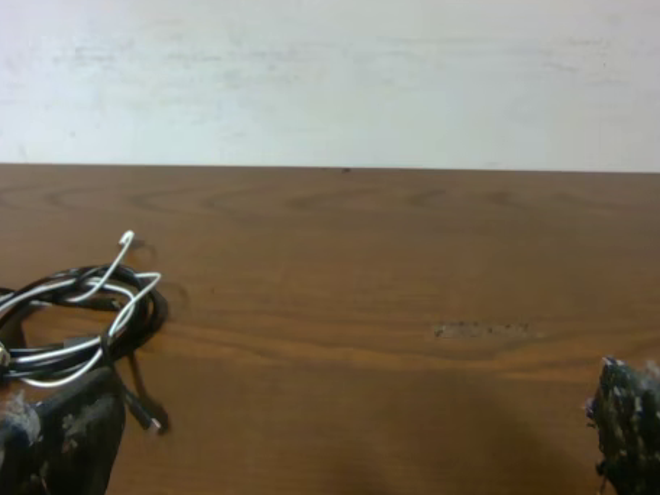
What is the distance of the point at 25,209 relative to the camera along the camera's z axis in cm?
56.5

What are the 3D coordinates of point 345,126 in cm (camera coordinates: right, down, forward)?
(2.0, -15.2, 59.3)

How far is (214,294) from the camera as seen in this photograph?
40.5 cm

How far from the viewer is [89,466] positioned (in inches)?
3.23

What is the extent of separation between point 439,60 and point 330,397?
1.343 ft

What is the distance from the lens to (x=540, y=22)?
501 millimetres

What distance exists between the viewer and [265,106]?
59.5 centimetres

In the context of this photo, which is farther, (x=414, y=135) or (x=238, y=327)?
(x=414, y=135)

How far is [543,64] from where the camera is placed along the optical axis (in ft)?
1.71

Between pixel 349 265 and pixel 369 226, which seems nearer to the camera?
pixel 349 265

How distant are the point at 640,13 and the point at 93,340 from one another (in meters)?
0.60

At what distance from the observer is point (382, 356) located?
0.33 meters

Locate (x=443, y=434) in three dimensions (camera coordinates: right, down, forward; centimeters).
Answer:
(6.8, 11.1, 27.5)

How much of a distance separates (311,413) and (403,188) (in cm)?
33.2

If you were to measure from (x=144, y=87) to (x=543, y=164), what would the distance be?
51.6 cm

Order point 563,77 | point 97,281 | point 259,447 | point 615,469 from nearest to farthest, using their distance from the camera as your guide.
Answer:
point 615,469
point 259,447
point 97,281
point 563,77

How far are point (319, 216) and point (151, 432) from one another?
0.28 metres

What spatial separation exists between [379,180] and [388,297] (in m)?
0.23

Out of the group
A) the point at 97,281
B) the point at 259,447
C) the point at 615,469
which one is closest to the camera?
the point at 615,469

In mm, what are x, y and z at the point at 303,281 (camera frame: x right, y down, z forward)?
(-23, 30, 414)

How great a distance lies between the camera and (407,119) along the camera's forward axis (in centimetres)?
57.7

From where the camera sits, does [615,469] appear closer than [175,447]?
Yes

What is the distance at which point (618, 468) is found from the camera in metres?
0.08
